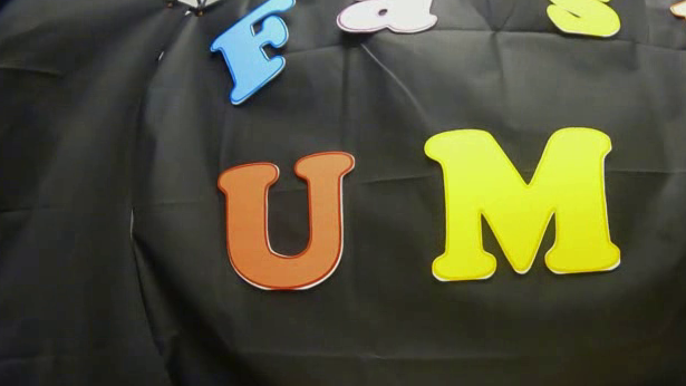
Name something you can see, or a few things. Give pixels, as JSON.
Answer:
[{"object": "black cloth wall", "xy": [70, 247]}]

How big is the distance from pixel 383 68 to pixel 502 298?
568 millimetres

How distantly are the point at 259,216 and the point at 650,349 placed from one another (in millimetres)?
869

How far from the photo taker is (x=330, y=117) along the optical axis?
29.04 inches

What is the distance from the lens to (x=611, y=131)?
1.741 ft

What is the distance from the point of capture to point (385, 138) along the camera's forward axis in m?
0.678

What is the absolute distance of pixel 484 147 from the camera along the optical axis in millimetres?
600

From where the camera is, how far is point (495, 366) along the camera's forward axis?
0.527 m

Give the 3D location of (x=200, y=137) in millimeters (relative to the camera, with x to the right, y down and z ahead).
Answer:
(-361, -168, 839)

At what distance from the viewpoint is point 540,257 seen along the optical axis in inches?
20.98

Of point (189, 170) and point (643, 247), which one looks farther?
point (189, 170)

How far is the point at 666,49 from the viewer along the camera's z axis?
0.517 meters

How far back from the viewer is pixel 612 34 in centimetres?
56.8

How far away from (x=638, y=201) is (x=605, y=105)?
0.750ft

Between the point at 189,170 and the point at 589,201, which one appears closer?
the point at 589,201

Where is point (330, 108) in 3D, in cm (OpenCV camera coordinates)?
(-3.4, -20.2, 74.2)

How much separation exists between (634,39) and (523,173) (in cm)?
50.2
